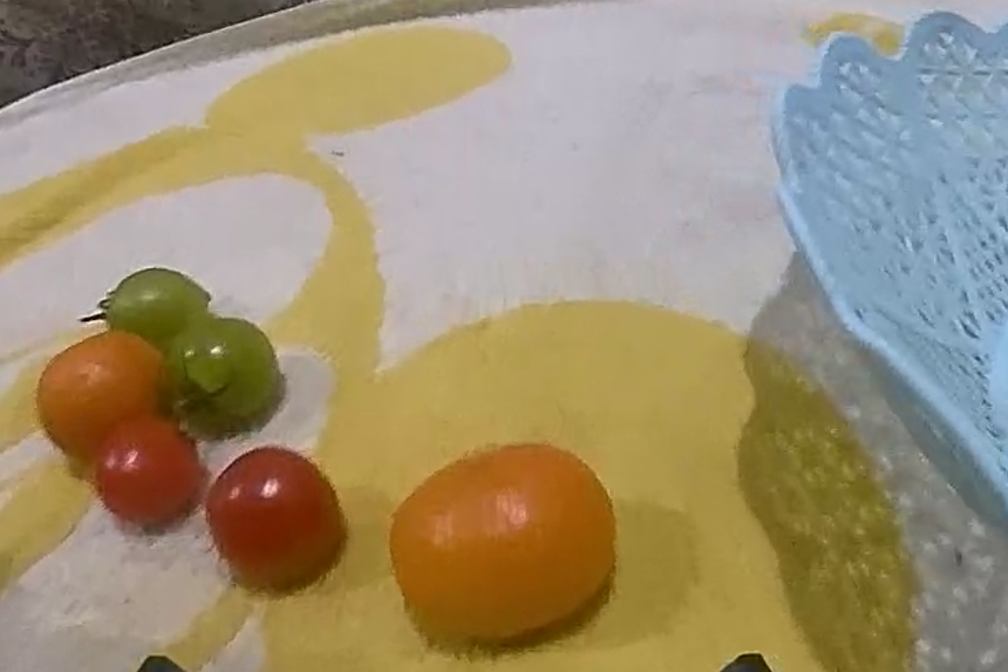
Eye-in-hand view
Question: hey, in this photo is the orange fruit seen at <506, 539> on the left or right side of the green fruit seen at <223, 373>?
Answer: Right

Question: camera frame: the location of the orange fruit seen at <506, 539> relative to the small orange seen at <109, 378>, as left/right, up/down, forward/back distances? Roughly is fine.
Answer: Right 97 mm; down 34 mm; back 59 mm

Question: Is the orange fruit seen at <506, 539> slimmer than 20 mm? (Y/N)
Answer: N

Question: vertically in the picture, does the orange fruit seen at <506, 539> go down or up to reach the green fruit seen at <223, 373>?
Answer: Up

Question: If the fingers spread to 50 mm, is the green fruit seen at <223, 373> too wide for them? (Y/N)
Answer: N

